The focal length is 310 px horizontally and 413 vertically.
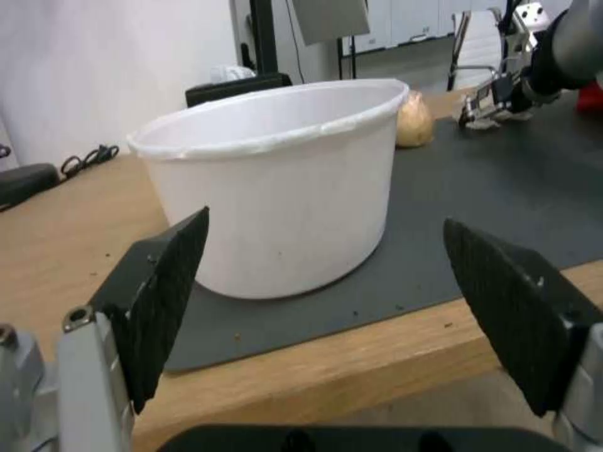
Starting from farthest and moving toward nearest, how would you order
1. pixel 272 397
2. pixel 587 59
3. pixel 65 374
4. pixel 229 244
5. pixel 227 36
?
pixel 227 36, pixel 587 59, pixel 229 244, pixel 272 397, pixel 65 374

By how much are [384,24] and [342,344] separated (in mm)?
3034

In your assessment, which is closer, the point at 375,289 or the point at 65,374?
the point at 65,374

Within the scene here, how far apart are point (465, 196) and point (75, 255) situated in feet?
1.362

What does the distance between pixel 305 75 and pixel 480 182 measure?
2.792 meters

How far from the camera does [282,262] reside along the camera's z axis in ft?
0.654

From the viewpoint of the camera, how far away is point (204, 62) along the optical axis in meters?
0.716

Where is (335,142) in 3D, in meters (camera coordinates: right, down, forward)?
(0.020, -0.035, 0.172)

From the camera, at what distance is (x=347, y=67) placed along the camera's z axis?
286.1 centimetres

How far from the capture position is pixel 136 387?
0.256 ft

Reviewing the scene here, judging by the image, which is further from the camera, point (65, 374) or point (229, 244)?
point (229, 244)

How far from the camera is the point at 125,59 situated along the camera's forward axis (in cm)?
69.0

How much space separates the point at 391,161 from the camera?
0.226 metres

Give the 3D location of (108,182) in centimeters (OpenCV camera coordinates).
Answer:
(-35.0, -5.9, 55.1)

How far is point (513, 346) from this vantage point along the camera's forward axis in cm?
8.8

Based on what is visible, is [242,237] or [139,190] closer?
[242,237]

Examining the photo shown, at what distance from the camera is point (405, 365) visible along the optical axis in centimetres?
17.1

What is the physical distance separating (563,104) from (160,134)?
649mm

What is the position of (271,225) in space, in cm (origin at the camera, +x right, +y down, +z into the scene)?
(-1.8, 0.0, 18.6)

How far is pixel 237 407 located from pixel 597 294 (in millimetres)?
219

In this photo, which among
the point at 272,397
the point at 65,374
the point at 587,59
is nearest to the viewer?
the point at 65,374

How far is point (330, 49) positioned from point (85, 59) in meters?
2.521

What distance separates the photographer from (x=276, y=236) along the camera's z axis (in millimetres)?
190
